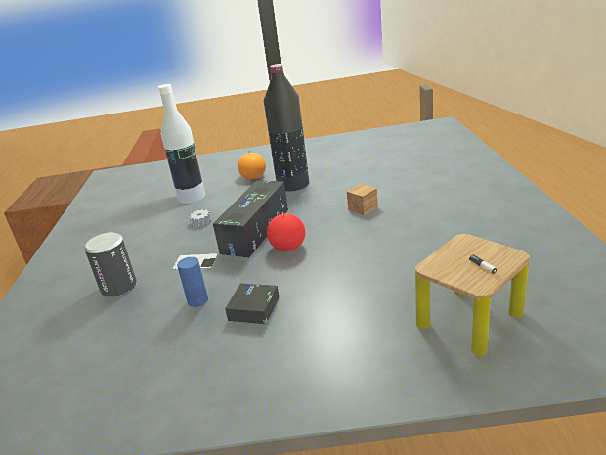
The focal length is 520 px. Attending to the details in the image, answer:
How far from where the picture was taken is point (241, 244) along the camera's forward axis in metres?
1.067

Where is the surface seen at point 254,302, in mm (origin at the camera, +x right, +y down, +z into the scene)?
(-84, 130, 894)

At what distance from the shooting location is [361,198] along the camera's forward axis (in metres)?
1.165

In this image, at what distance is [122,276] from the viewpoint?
994mm

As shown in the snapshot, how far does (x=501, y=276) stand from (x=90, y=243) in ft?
2.395

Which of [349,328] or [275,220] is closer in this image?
[349,328]

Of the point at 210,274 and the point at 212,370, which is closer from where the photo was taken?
the point at 212,370

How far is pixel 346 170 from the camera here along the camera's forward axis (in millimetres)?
1418

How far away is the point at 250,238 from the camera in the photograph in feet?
3.533

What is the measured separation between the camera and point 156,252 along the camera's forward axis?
45.01 inches

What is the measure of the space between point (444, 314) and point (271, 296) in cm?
28.9

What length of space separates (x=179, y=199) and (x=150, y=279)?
0.361m

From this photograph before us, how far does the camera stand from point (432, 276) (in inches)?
30.20

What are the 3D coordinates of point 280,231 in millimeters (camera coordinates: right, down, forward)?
(-47, 8, 1042)

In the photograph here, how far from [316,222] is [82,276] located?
0.524 metres

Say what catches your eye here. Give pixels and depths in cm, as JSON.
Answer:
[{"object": "can", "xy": [110, 264], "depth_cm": 97.1}, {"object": "cube", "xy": [362, 199], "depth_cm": 116.4}, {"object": "box", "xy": [249, 218], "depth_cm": 106.8}]

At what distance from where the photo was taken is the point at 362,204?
1170 millimetres
